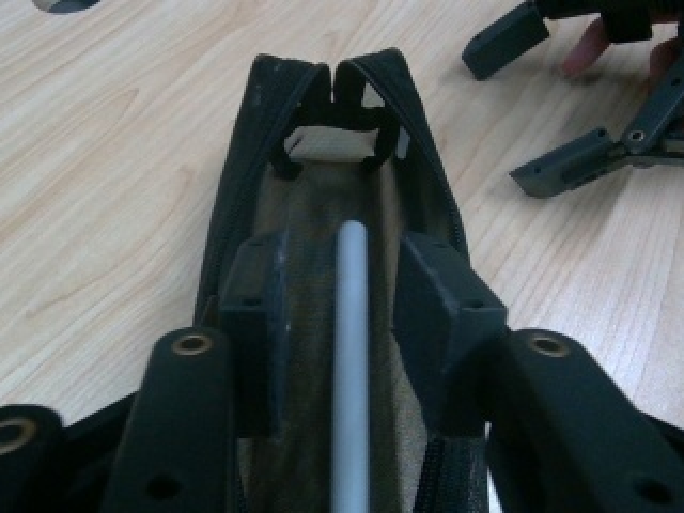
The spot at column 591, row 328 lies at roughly 19.9 cm from the camera.
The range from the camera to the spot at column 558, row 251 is 21.5 cm.
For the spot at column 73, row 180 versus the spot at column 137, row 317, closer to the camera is the spot at column 137, row 317.
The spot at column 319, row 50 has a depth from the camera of 27.0 cm.
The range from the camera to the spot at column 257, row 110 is 15.6 cm.
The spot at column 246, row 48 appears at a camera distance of 26.7 cm.
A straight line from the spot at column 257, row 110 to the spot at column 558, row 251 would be 14.6 cm long.
